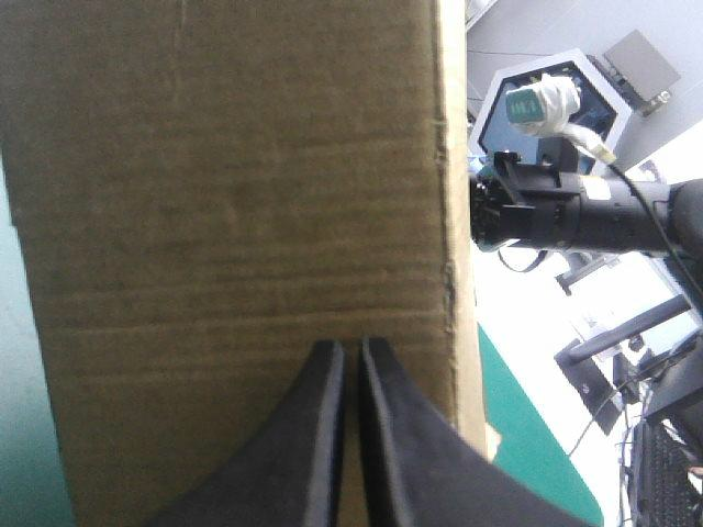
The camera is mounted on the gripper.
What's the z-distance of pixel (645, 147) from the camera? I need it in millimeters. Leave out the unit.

2108

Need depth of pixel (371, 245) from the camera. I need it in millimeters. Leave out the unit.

113

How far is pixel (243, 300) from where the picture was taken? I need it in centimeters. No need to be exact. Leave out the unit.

12

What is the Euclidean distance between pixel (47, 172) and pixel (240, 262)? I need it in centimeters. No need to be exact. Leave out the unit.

4

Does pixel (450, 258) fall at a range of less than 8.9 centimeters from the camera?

No

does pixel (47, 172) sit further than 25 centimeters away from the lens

No

